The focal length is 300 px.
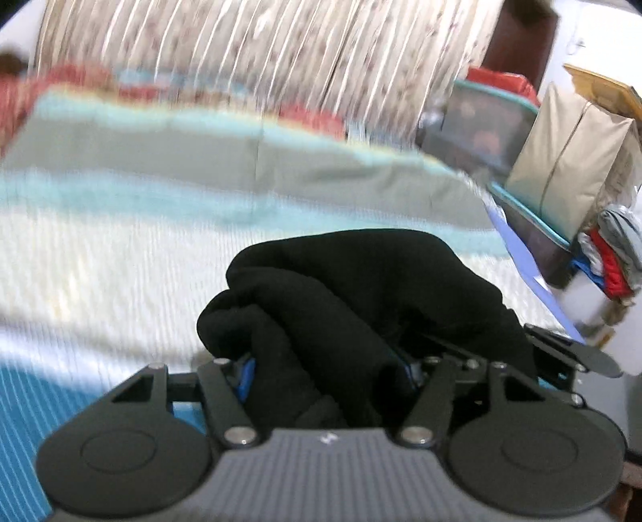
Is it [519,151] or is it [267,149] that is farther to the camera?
[519,151]

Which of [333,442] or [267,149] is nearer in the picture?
[333,442]

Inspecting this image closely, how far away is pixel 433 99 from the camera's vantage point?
131.9cm

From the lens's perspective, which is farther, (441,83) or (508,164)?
(441,83)

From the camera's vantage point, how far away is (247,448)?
0.06 meters

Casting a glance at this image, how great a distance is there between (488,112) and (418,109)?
0.41 meters

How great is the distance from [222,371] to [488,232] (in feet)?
2.89

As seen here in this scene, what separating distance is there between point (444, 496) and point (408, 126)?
164.3 centimetres

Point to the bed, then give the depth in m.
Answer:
(120, 257), 0.356 m

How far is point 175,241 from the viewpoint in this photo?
42.8 cm

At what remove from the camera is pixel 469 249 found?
727mm

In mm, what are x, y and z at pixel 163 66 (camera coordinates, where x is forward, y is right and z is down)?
(899, -707, -901)

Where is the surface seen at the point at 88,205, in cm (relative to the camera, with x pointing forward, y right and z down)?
(41.7, -45.2, -13.4)

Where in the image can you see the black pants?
[361,305]

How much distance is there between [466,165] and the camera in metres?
1.11

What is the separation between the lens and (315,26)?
0.99m

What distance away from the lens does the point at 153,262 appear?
0.37 m

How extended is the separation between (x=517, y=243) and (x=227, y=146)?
846 millimetres

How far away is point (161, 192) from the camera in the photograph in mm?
497
